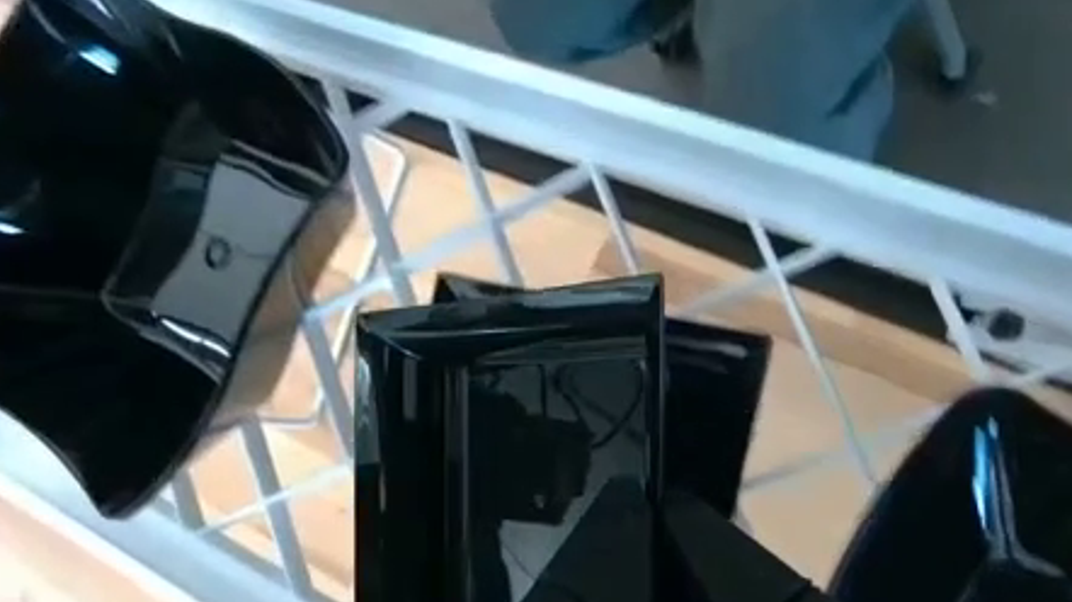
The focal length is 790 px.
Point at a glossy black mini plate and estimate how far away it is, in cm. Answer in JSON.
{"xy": [115, 253], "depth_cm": 18.5}
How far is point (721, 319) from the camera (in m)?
0.29
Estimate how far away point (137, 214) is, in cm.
18.3
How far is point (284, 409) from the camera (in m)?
0.35
